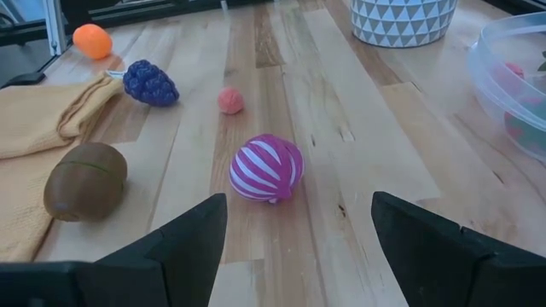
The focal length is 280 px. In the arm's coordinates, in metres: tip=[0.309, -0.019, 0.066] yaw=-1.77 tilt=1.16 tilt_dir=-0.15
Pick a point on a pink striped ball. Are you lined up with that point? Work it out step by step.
Pink striped ball: at (266, 167)
Where the gripper would land, going straight down: (305, 286)
Error right in the picture ≈ -0.021 m
Error up in the picture ≈ 0.061 m
Picture right, in the arm's axes = (cos(yaw), sin(yaw)) = (cos(-1.77), sin(-1.77)) = (-0.198, -0.980)
Picture up, in the arm's axes = (-sin(yaw), cos(yaw)) = (0.980, -0.198)
Move = error right × picture right + error up × picture up = -0.021 × (-0.198, -0.980) + 0.061 × (0.980, -0.198) = (0.064, 0.009) m
Goal = tip + move = (0.309, -0.019) + (0.064, 0.009) = (0.373, -0.010) m
Distance to move = √(0.064² + 0.009²) = 0.065 m
Lined up (within 0.02 m)? 0.065 ≥ 0.02, so no
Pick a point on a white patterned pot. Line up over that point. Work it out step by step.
White patterned pot: at (401, 19)
Where the gripper would land, going straight down: (305, 286)
Error right in the picture ≈ 0.136 m
Error up in the picture ≈ 0.282 m
Picture right, in the arm's axes = (cos(yaw), sin(yaw)) = (cos(-1.77), sin(-1.77)) = (-0.198, -0.980)
Picture up, in the arm's axes = (-sin(yaw), cos(yaw)) = (0.980, -0.198)
Move = error right × picture right + error up × picture up = 0.136 × (-0.198, -0.980) + 0.282 × (0.980, -0.198) = (0.249, -0.189) m
Goal = tip + move = (0.309, -0.019) + (0.249, -0.189) = (0.558, -0.208) m
Distance to move = √(0.249² + (-0.189)²) = 0.313 m
Already lined up (within 0.02 m)? 0.313 ≥ 0.02, so no
